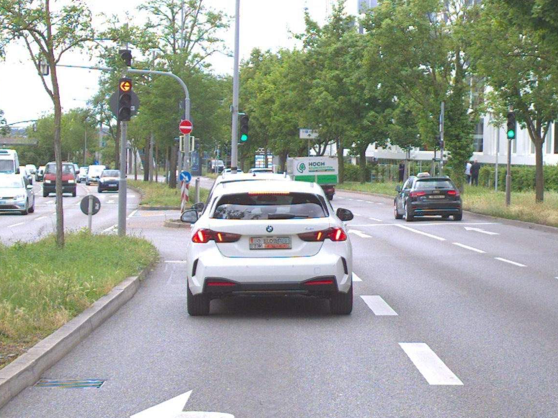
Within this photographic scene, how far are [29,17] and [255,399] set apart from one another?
15840mm

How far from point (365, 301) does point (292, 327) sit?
3458mm

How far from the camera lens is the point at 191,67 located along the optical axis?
255 feet

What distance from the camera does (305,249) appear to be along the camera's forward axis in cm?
1759

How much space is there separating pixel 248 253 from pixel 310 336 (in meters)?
1.85

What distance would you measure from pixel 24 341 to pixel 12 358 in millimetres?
1172

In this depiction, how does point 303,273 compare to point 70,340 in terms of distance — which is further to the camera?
point 303,273

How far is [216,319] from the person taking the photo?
58.6 feet

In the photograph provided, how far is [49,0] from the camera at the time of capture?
25214 millimetres

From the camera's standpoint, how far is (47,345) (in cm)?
1387

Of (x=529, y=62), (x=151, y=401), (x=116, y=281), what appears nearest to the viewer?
(x=151, y=401)

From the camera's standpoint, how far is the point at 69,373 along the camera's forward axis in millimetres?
12789

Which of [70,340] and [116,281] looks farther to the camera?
[116,281]

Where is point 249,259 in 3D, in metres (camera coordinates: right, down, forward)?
(-0.31, 0.52, 17.48)

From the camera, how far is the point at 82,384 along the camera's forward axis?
12.3 m

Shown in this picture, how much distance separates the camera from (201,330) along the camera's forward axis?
16.7m

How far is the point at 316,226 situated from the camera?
57.3 feet

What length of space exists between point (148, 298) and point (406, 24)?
53746 millimetres

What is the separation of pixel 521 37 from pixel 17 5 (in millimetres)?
27456

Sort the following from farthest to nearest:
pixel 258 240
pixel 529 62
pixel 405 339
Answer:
pixel 529 62 > pixel 258 240 > pixel 405 339

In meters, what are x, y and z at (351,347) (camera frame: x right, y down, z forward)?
(0.65, 1.24, 15.02)

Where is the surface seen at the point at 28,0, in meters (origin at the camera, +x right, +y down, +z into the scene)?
(-3.83, -3.18, 25.58)

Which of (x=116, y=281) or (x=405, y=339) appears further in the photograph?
(x=116, y=281)
